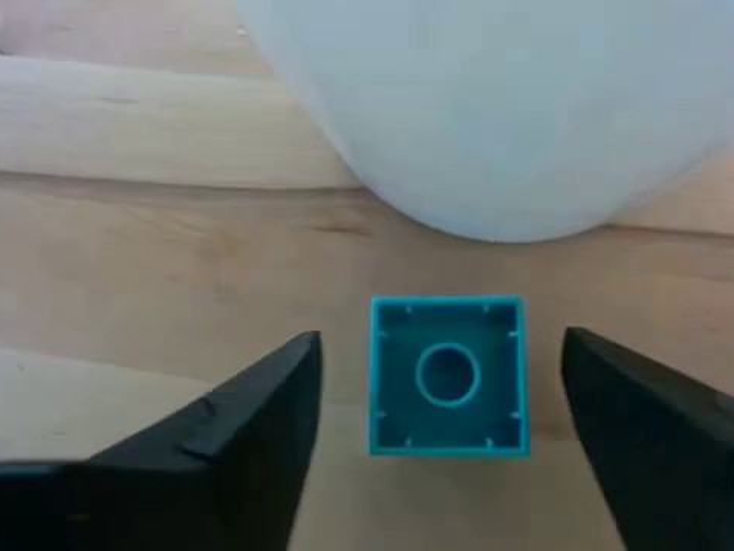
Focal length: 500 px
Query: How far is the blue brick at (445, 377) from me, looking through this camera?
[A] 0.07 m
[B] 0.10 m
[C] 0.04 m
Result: [B] 0.10 m
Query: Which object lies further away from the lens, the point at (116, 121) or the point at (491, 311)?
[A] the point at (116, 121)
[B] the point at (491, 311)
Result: [A] the point at (116, 121)
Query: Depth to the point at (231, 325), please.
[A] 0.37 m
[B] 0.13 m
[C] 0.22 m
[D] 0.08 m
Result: [B] 0.13 m
